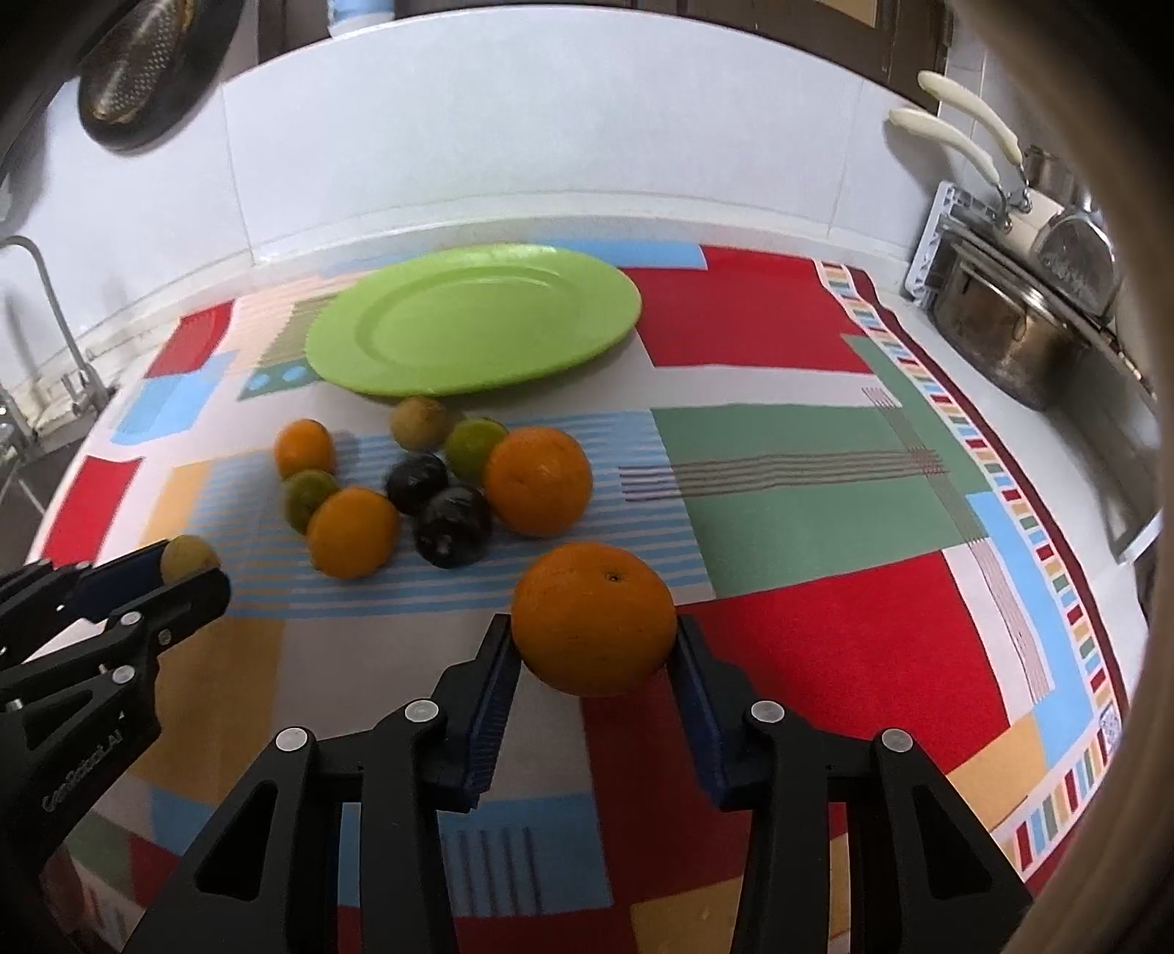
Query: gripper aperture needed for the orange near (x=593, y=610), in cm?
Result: 3.9
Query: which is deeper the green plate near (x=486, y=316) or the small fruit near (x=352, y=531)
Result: green plate
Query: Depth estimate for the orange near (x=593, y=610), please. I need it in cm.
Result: 9.7
